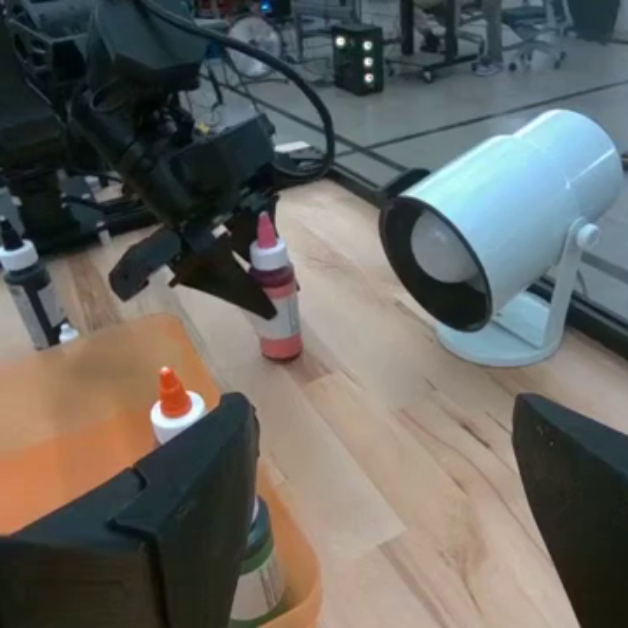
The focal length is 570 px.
At what distance from the camera does the orange-tipped bottle located at (x=178, y=410) appear?
1: 23.9cm
2: 12.5cm
3: 45.7cm
Answer: 1
Say whether the arm needs to shift left or right to align with the orange-tipped bottle located at (x=178, y=410).
1: left
2: right
Answer: 1
